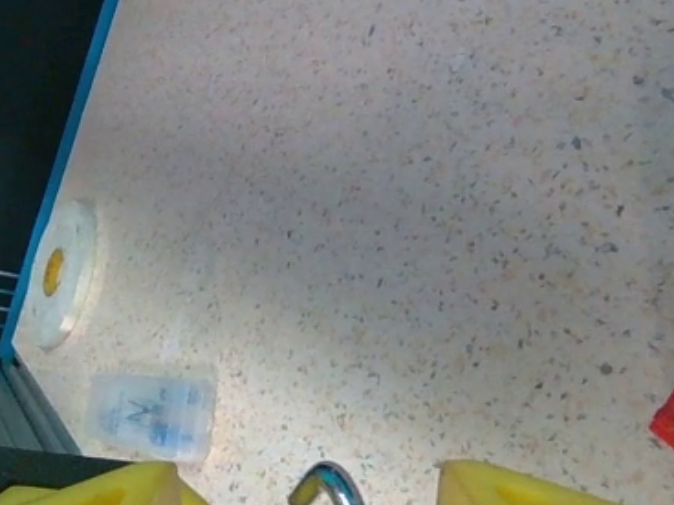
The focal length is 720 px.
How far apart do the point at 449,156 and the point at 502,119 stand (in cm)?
2.6

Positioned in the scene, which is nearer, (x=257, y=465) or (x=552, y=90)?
(x=552, y=90)

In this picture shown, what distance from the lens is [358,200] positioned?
32.0 centimetres

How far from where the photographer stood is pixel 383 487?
27.1 cm

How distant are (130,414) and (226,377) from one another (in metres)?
0.070

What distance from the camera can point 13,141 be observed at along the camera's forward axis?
2.270 feet

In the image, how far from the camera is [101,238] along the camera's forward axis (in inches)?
21.47

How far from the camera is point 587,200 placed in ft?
0.765

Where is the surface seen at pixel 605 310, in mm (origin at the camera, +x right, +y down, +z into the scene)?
(80, 17, 220)

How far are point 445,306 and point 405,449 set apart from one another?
0.055 m

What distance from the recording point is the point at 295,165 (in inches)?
14.28

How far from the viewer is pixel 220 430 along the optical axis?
14.25 inches

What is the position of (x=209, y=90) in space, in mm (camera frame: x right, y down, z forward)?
(-83, -105, 458)

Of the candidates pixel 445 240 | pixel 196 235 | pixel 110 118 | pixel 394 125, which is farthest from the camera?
pixel 110 118

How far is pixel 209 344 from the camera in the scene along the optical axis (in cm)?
38.9

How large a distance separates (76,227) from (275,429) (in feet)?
1.031

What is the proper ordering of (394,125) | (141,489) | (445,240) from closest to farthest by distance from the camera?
(141,489) → (445,240) → (394,125)

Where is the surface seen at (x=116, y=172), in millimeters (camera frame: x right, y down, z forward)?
(-173, -63, 553)

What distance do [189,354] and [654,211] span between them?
0.872 ft

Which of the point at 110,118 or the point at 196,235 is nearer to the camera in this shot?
the point at 196,235

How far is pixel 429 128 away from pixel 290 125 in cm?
10.4

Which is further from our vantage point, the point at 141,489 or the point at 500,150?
the point at 500,150

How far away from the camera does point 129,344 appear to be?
0.465 meters
